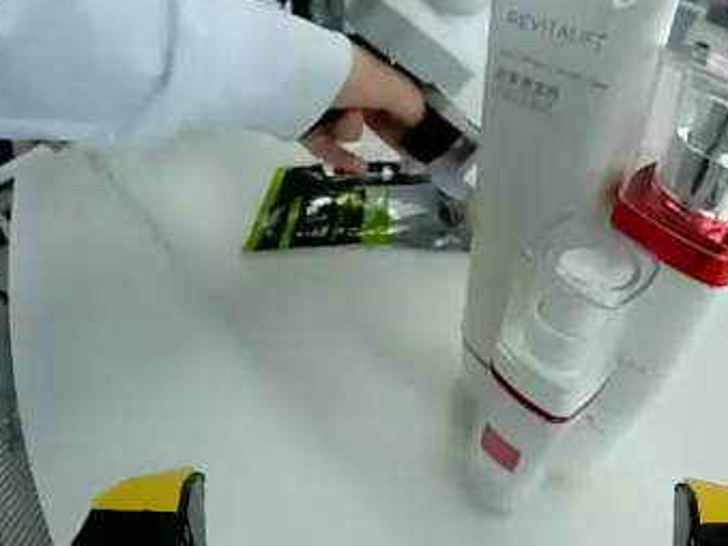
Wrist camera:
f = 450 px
With the spot at pixel x=344, y=495 as zero, what's the depth of the spot at pixel x=456, y=185? Tell me briefly.
Close to 8.4 cm.
the spot at pixel x=632, y=110 further from lens than the spot at pixel x=110, y=115
No.
Tell me if the spot at pixel x=205, y=263 is farther away than the spot at pixel x=374, y=332.
Yes.
How far apart, point to point, are the spot at pixel x=632, y=110 and the spot at pixel x=456, y=185? Tell me briefly.
roughly 16.4 cm
Give me the range from the camera to the spot at pixel x=396, y=41. Tell me briefly.
19.7 cm.
How far from the spot at pixel x=205, y=263 is the spot at pixel x=110, y=115? Answer in a sentence.
They're about 13.9 cm apart.
